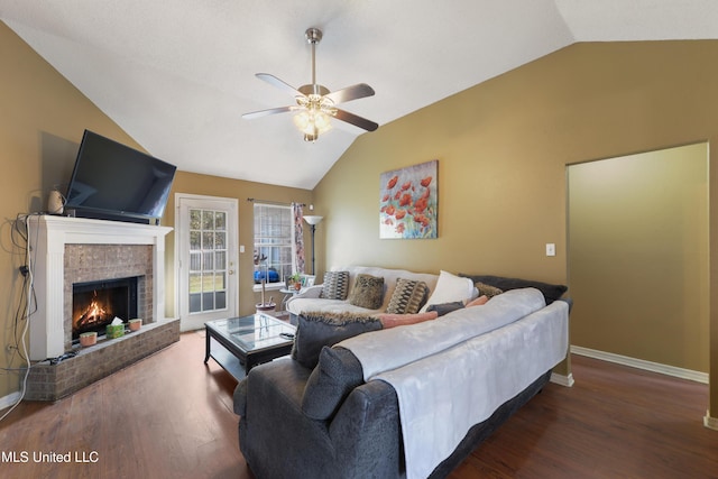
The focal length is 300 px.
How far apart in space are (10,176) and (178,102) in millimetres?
1609

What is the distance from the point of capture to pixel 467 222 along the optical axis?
3311 mm

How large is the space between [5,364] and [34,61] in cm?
247

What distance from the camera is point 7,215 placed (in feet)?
7.58

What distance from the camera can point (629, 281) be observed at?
303cm

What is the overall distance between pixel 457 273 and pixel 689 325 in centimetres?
205

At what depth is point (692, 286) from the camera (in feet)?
8.82

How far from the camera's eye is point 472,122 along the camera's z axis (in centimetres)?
325

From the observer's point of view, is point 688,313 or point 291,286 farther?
point 291,286

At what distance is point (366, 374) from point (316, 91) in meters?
1.97

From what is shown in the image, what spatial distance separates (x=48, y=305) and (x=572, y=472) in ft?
12.9

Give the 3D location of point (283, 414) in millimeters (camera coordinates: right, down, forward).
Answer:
(-337, 780, 1319)

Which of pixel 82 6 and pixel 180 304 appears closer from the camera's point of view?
pixel 82 6

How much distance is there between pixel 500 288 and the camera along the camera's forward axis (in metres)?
2.72

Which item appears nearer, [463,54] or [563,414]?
[563,414]

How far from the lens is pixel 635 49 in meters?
2.26

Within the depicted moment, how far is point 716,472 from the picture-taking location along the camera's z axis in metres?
1.62

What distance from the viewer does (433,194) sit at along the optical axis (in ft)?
11.8

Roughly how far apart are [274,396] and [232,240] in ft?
12.4

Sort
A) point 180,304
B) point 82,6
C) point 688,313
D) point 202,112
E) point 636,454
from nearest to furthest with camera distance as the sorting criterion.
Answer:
point 636,454
point 82,6
point 688,313
point 202,112
point 180,304

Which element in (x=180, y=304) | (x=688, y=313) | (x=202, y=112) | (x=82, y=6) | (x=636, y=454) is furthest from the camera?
(x=180, y=304)

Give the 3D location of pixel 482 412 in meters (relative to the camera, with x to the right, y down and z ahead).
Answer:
(0.63, 0.88, 1.51)

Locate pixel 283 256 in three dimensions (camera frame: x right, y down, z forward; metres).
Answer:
(-1.38, 0.31, 5.41)
